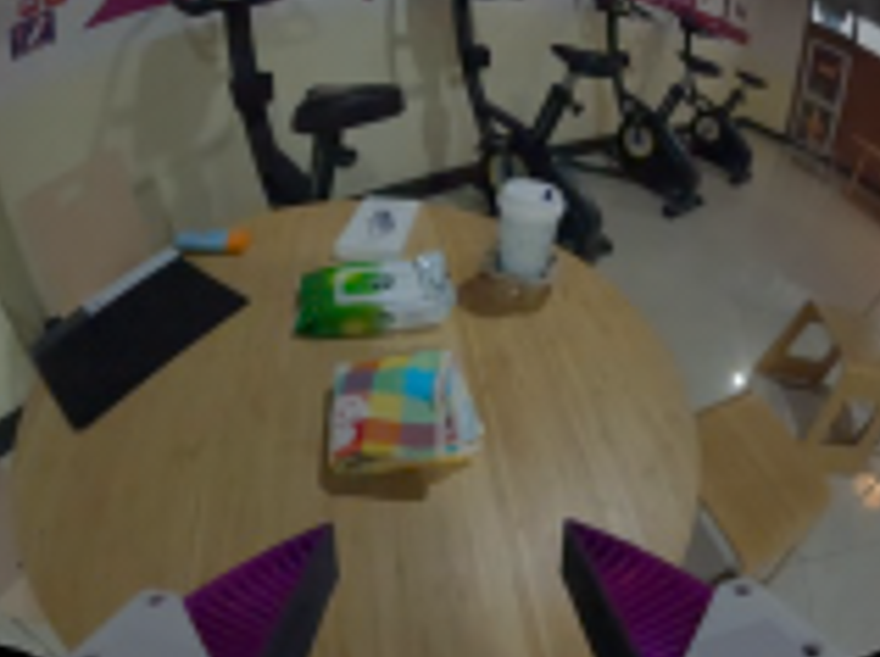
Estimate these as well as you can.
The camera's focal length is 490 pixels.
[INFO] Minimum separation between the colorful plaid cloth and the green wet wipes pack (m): 0.097
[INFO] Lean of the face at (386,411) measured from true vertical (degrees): 79
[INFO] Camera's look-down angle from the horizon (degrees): 40
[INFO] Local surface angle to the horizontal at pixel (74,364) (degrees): 3
